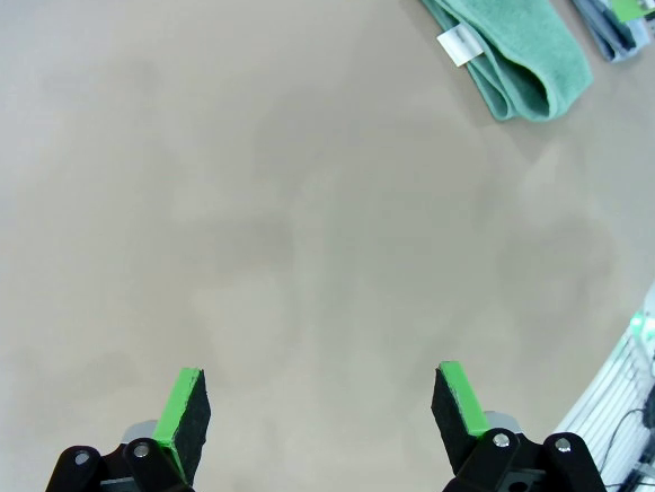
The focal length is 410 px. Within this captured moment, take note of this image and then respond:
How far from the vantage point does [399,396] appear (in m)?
0.284

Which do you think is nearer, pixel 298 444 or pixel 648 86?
pixel 298 444

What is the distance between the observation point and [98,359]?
0.709ft

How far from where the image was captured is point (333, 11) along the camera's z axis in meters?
0.279

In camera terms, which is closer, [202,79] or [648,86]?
[202,79]

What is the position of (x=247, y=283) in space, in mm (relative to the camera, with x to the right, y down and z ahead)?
(-50, 23, 251)

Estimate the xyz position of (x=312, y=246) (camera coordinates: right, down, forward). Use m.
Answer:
(-0.010, 0.000, 0.266)

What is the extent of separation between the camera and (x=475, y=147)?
1.039 feet

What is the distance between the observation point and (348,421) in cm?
27.0

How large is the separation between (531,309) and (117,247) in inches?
13.08

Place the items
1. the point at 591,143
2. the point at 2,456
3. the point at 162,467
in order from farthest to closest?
the point at 591,143, the point at 2,456, the point at 162,467

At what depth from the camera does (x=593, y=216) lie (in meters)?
0.373

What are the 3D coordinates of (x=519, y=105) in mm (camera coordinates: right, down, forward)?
(170, -126, 323)

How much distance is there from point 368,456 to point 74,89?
32.6cm

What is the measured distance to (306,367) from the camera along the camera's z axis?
0.857ft

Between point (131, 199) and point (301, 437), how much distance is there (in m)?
0.191

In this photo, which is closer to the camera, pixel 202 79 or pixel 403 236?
pixel 202 79

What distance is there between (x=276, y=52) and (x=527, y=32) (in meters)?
0.246

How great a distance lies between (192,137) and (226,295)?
102 millimetres

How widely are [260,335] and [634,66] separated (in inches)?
24.87

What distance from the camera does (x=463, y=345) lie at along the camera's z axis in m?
0.305

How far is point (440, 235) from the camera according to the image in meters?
0.300

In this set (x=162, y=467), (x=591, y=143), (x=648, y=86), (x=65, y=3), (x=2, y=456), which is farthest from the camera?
(x=648, y=86)
